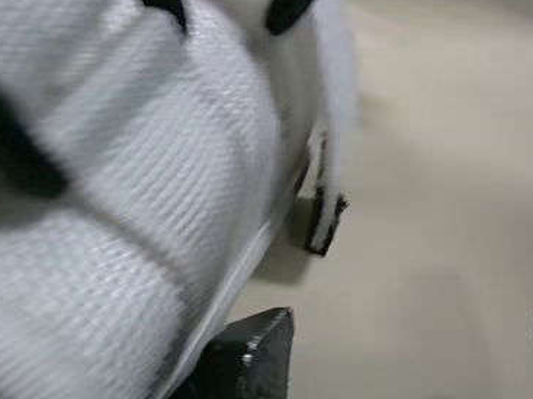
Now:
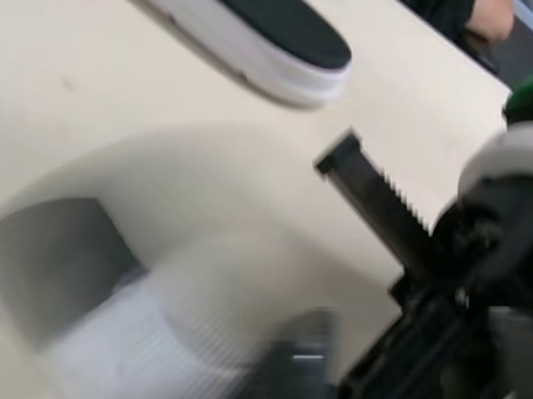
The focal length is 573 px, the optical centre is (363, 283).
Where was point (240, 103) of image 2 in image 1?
out of view
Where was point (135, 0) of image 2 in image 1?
out of view
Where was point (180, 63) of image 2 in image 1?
out of view
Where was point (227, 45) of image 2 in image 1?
out of view
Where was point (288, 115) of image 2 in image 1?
out of view
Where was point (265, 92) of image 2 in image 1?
out of view
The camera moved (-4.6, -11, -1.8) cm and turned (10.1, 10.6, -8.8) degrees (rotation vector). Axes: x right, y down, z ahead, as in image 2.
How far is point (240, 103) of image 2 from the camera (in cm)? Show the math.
In image 1: out of view, so can't triangulate
Depth by eye ≈ 27.4 cm
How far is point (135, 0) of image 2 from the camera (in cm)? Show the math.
In image 1: out of view, so can't triangulate
Depth by eye ≈ 27.4 cm
